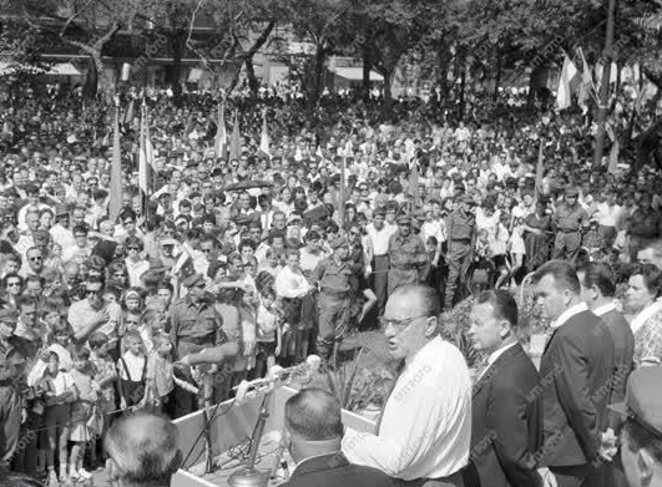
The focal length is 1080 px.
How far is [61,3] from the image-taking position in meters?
38.4

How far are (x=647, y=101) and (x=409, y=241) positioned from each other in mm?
28268

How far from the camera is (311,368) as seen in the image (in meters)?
6.06

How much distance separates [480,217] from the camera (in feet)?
49.7

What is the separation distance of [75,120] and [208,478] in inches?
1027

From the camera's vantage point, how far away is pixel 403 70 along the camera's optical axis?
2385 inches

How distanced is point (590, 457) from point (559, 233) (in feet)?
31.1

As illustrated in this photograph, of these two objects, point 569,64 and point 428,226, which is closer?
point 428,226

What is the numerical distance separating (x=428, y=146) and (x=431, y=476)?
23.6 metres

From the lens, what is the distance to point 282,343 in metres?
10.7

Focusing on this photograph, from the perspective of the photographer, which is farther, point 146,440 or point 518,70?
point 518,70

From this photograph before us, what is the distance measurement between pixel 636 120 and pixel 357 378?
26.0m

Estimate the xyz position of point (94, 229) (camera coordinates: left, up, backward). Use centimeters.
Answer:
(278, 16, -1259)

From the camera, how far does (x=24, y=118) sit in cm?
2791

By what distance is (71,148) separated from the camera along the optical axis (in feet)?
77.9

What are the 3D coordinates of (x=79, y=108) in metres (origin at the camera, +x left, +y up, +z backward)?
(7.72, 4.13, -32.89)

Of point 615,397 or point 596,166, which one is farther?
point 596,166

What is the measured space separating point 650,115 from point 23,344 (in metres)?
30.1

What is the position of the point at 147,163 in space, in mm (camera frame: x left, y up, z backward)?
(2536, 1104, -14865)

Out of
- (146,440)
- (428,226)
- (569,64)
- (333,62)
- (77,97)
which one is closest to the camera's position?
(146,440)

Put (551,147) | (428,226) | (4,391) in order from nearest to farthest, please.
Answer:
(4,391)
(428,226)
(551,147)

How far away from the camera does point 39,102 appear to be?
107 ft

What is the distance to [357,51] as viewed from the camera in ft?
155
